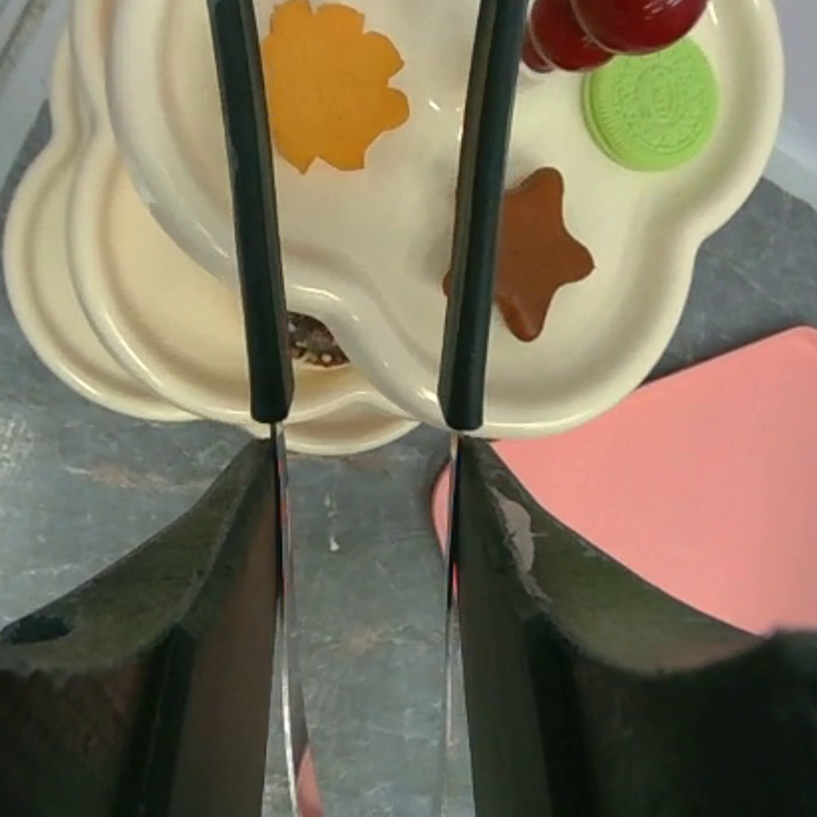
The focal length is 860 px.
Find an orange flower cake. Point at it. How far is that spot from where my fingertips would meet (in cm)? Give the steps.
Where the fingertips would meet: at (368, 450), depth ≈ 14.9 cm
Orange flower cake: at (328, 82), depth ≈ 21.9 cm
Forward = object depth - fingertip depth = 21.9 - 14.9 = 7.0 cm
Right of the fingertips ≈ -1.1 cm
Down from the fingertips ≈ -8.5 cm
Distance = sqrt(forward^2 + right^2 + down^2) = sqrt(7.0^2 + (-1.1)^2 + (-8.5)^2) = 11.1 cm
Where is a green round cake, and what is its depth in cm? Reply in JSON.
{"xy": [651, 106], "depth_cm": 26.0}
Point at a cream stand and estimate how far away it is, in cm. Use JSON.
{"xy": [356, 241], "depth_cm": 22.9}
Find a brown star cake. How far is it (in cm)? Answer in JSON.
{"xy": [533, 253], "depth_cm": 24.8}
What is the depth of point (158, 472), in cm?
44.9
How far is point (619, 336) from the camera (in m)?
0.257
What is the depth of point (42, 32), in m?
0.448
